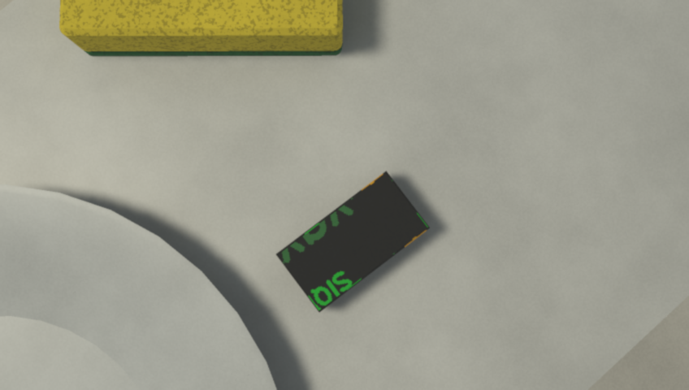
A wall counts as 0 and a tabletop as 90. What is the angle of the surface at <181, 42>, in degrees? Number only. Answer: 0
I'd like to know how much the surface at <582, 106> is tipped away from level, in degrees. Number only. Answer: 0
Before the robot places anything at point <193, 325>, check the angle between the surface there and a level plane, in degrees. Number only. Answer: 18
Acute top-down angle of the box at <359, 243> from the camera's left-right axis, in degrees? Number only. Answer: 37
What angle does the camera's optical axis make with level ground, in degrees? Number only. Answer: 85
